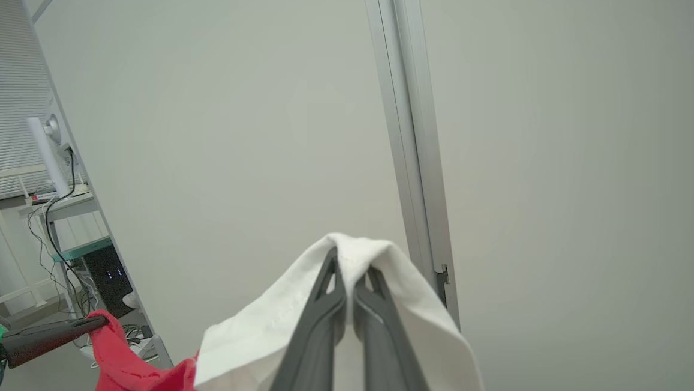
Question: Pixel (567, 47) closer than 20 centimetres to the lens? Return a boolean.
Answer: false

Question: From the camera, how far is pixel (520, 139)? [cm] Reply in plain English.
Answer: Looks like 36.3 centimetres.

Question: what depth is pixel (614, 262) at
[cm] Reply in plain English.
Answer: About 32.9 centimetres from the camera.

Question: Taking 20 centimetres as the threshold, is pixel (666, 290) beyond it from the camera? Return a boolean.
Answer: true

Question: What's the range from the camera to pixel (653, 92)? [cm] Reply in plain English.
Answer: The depth is 29.5 centimetres.

